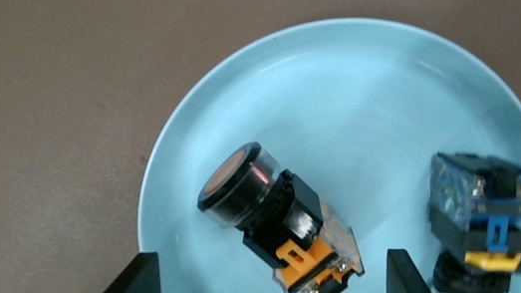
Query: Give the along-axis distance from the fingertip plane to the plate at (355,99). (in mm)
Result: Approximately 22 millimetres.
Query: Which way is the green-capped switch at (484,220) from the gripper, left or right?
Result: That's right.
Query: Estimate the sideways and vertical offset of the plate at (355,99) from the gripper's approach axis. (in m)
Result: Move the gripper 0.036 metres right and 0.067 metres up.
